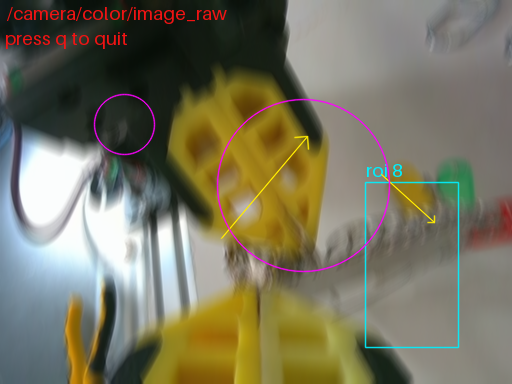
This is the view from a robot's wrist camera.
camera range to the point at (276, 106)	10 cm
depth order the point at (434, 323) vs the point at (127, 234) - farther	the point at (127, 234)
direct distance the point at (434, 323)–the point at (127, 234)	31 cm
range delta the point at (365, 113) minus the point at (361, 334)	23 cm
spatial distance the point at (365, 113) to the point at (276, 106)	22 cm
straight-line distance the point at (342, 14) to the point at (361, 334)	39 cm
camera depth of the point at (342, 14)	36 cm
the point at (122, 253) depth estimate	35 cm
